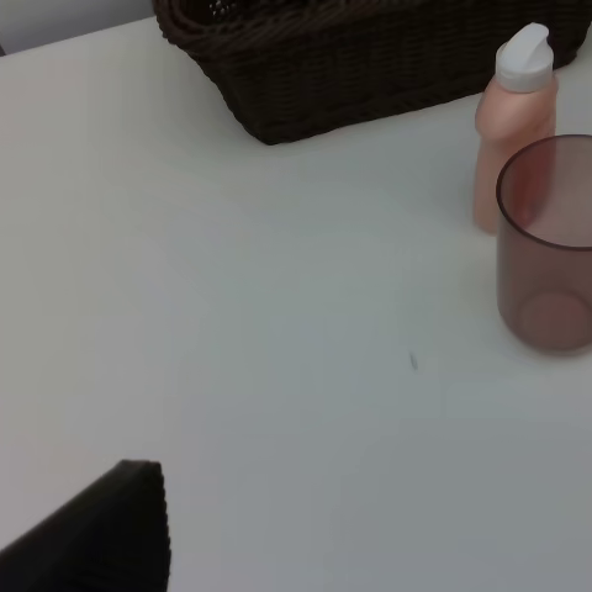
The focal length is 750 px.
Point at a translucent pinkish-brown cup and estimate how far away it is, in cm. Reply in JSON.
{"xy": [577, 196], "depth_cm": 37.8}
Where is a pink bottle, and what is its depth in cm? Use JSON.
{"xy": [517, 110], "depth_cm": 38.4}
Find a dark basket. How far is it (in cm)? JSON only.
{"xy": [302, 68], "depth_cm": 45.8}
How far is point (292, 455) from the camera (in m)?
0.38
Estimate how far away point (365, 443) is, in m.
0.38
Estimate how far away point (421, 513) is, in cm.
35.5
